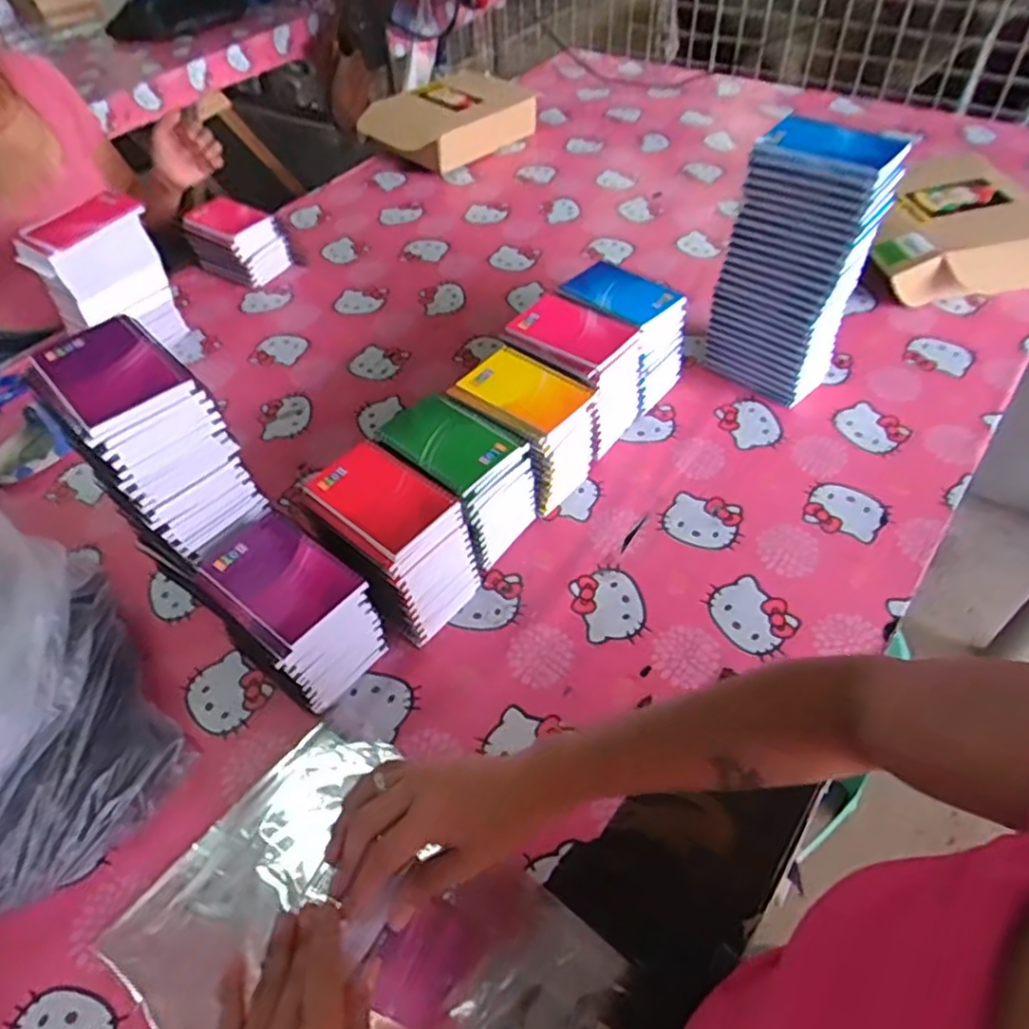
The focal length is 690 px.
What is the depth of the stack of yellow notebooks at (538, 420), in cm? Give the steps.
Endpoints: (490, 355), (585, 480)
True size ≈ 18.1 cm
Size in pixels = √((585 − 490)² + (480 − 355)²) = 157 px
Depth = focal length × true size ÷ size in pixels = 690 × 18.1 ÷ 157 = 79.5 cm
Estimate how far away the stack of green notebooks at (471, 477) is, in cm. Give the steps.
Endpoints: (416, 401), (523, 532)
True size ≈ 18.2 cm
Size in pixels = √((523 − 416)² + (532 − 401)²) = 169 px
Depth = focal length × true size ÷ size in pixels = 690 × 18.2 ÷ 169 = 74.3 cm
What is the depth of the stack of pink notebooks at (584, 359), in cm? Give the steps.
Endpoints: (540, 296), (635, 419)
True size ≈ 18.9 cm
Size in pixels = √((635 − 540)² + (419 − 296)²) = 155 px
Depth = focal length × true size ÷ size in pixels = 690 × 18.9 ÷ 155 = 84.1 cm
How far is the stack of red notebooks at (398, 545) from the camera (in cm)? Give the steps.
Endpoints: (341, 456), (461, 609)
True size ≈ 19.6 cm
Size in pixels = √((461 − 341)² + (609 − 456)²) = 194 px
Depth = focal length × true size ÷ size in pixels = 690 × 19.6 ÷ 194 = 69.7 cm
